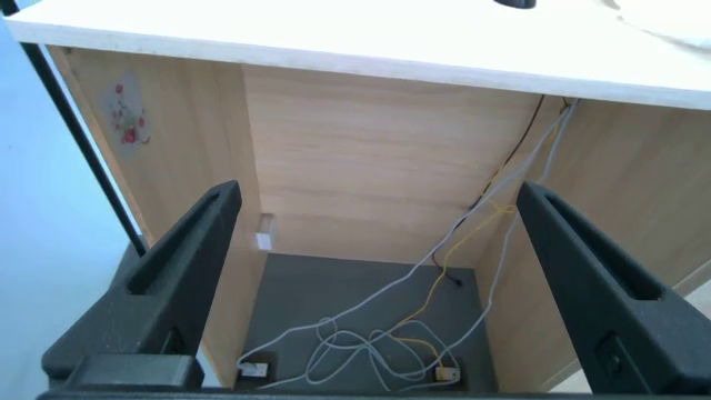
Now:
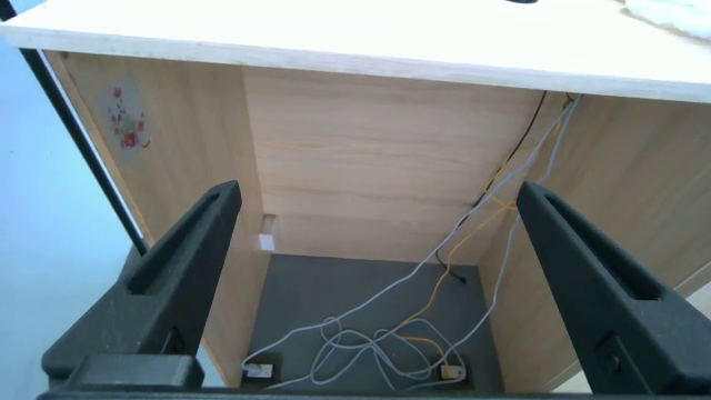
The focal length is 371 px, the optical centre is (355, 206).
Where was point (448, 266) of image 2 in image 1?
[444, 268]
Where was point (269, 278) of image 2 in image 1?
[265, 277]
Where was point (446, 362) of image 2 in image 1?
[440, 364]
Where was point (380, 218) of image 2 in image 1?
[377, 219]
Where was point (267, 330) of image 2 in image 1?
[262, 329]
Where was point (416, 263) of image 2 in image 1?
[412, 265]
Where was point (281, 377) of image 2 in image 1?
[276, 376]
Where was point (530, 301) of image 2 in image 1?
[525, 304]
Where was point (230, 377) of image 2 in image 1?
[225, 375]
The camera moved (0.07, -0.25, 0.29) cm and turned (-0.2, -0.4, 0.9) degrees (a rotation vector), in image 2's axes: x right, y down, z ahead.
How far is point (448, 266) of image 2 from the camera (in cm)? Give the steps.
Same point in image 1: (444, 268)
Lens distortion: small
Without the rotation = (444, 268) rotated by (0.2, 0.4, -0.9) degrees = (448, 265)
Shift in y = 265 - 266 = -1 px, too small to triangulate
Estimated depth ≈ 133.9 cm
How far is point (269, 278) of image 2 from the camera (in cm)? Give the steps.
Same point in image 1: (265, 277)
Lens distortion: small
Without the rotation = (265, 277) rotated by (0.2, 0.4, -0.9) degrees = (269, 277)
Shift in y = 277 - 278 = -1 px, too small to triangulate
Estimated depth ≈ 126.7 cm
